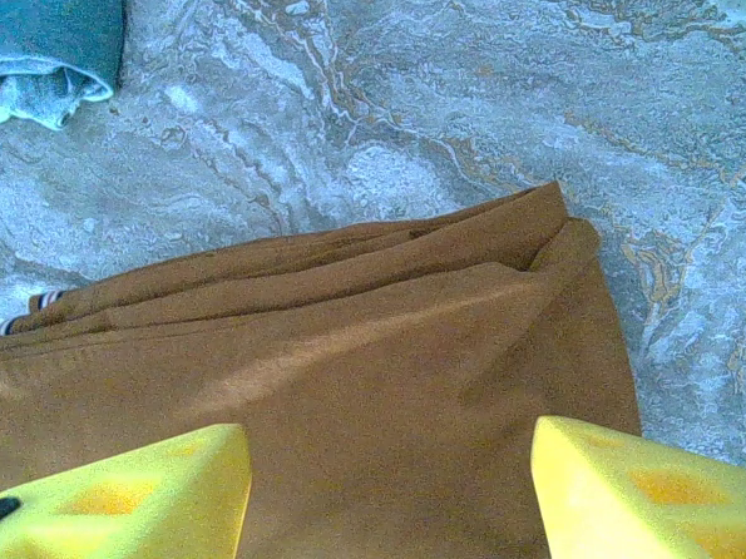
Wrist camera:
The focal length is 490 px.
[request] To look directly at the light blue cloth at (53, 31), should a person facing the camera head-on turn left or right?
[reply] right
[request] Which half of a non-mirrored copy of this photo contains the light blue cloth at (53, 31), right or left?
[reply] left
